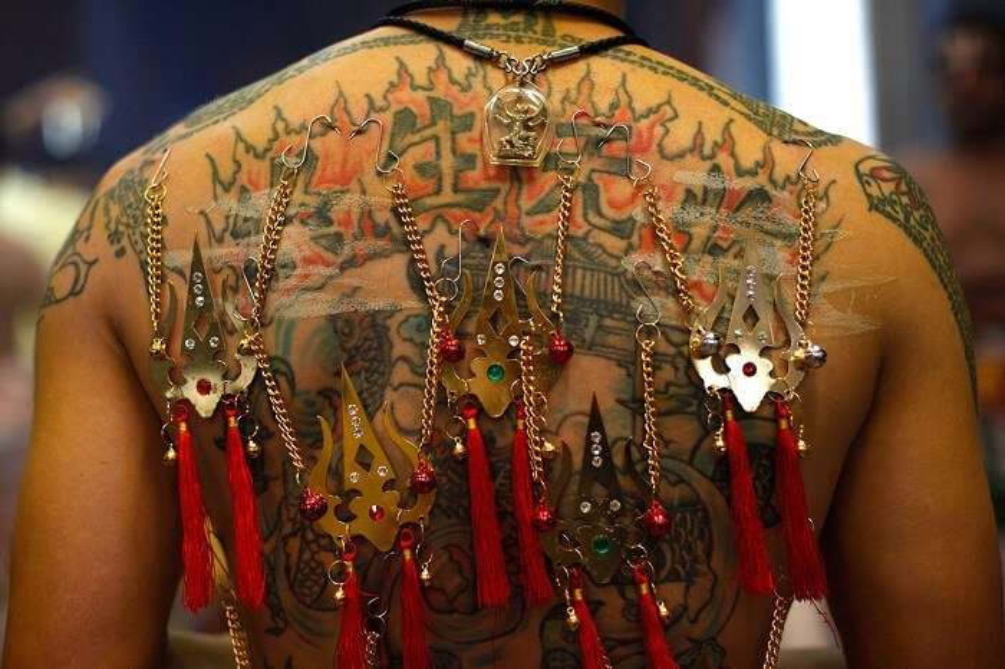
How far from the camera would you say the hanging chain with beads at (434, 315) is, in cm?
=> about 98 centimetres
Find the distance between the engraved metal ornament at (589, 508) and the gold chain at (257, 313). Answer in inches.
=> about 7 inches
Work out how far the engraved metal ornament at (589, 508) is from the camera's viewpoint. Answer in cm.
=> about 99 centimetres
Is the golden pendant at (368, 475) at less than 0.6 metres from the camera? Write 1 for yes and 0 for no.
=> 0
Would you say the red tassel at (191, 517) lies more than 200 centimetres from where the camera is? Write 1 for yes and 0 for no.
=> 0
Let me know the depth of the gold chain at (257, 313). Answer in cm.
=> about 99 centimetres
